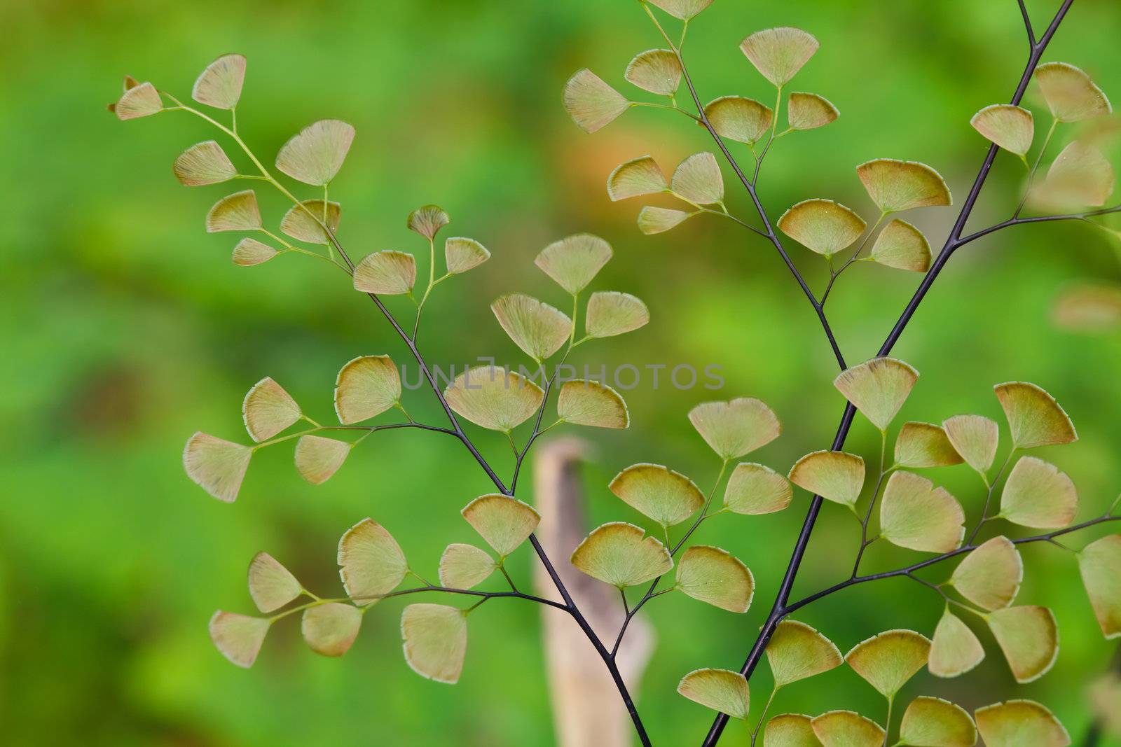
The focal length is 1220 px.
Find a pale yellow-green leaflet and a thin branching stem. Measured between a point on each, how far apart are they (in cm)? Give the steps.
Pale yellow-green leaflet: at (493, 398), depth ≈ 12.1 cm
Thin branching stem: at (672, 554), depth ≈ 12.0 cm
Gap in the image plane ≈ 2.3 cm
Depth gap = 12.1 - 12.0 = 0.1 cm
Total distance = sqrt(gap in the image plane^2 + depth gap^2) = sqrt(2.3^2 + 0.1^2) = 2.3 cm
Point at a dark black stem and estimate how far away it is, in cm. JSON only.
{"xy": [762, 211], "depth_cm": 12.8}
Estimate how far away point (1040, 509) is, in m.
0.12
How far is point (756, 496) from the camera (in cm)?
12.2
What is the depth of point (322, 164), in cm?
12.7
